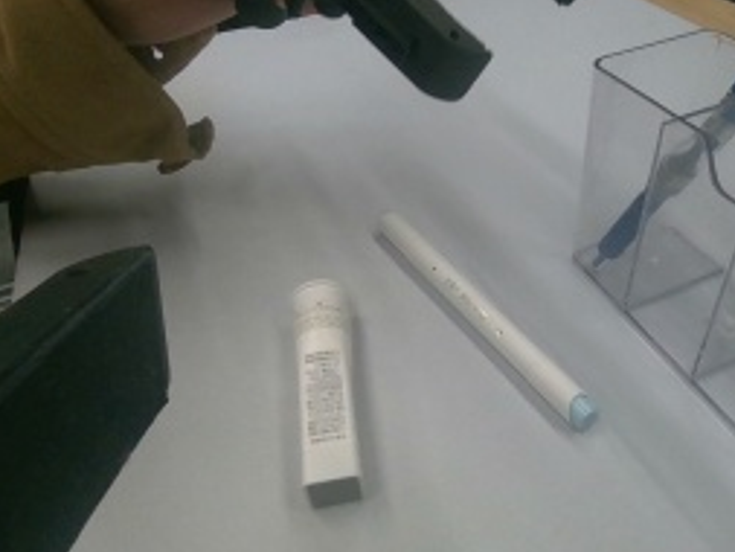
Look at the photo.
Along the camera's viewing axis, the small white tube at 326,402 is 0.23 meters out.
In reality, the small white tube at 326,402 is 0.02 meters wide.
